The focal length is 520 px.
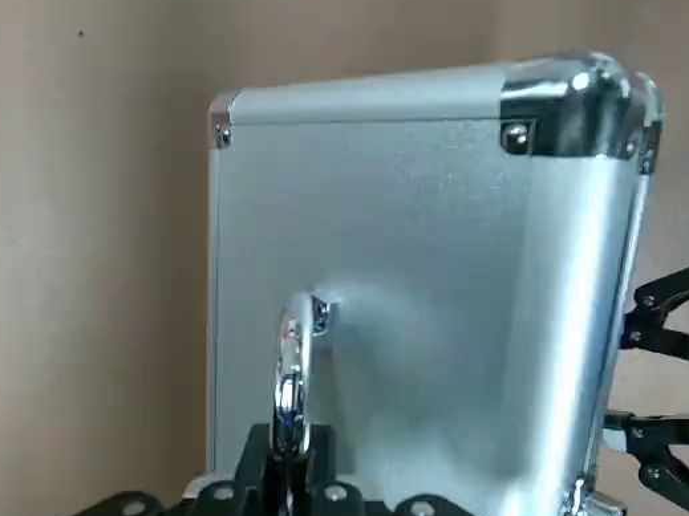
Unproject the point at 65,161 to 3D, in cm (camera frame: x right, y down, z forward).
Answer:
(-19.1, -6.6, 34.7)

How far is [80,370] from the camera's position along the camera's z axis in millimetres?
375

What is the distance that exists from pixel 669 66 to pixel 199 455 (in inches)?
17.80

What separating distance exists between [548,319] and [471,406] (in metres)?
0.04

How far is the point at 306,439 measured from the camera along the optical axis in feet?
0.42

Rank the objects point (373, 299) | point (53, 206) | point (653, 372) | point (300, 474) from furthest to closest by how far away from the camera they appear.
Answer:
point (653, 372), point (53, 206), point (373, 299), point (300, 474)

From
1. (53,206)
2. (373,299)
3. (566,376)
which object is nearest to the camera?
(566,376)

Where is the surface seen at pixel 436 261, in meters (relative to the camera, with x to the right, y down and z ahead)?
(0.027, 0.001, 0.154)

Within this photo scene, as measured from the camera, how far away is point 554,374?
0.14 metres

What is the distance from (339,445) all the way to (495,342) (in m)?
0.06

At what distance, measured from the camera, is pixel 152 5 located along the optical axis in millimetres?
335

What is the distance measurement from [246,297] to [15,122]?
0.871 ft

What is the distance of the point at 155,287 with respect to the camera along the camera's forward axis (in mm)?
369

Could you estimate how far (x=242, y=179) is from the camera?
178 millimetres

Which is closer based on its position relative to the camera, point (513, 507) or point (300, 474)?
point (300, 474)

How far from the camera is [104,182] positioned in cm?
35.2

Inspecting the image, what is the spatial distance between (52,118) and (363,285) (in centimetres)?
28.6

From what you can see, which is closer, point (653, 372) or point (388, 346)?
point (388, 346)

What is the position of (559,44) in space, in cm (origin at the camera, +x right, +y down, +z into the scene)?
(14.8, -14.7, 36.8)

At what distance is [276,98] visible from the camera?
173 mm

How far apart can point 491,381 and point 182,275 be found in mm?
273

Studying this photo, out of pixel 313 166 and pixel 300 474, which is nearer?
pixel 300 474

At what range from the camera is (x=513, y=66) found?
0.14 meters
